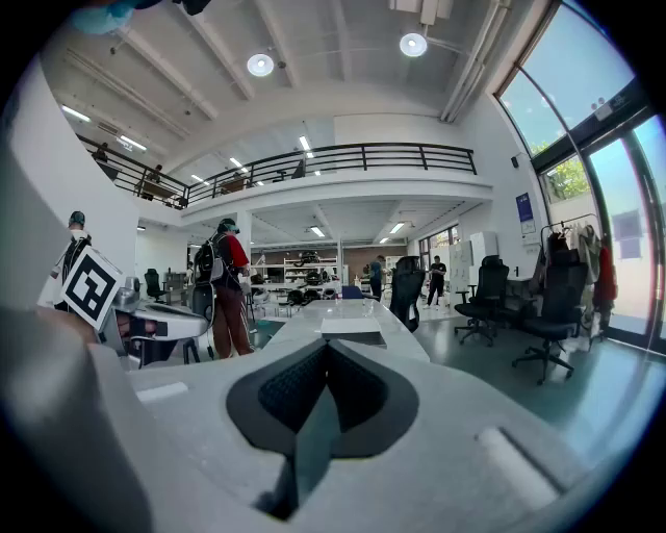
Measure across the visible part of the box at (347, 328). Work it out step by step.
Physical size ≈ 24.6 cm
Edge pixels: (320, 326), (381, 331)
Size in pixels = √((381 - 320)² + (331 - 326)²) = 61 px
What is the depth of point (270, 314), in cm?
356.4
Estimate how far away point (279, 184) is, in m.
2.813
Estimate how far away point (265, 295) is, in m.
3.206
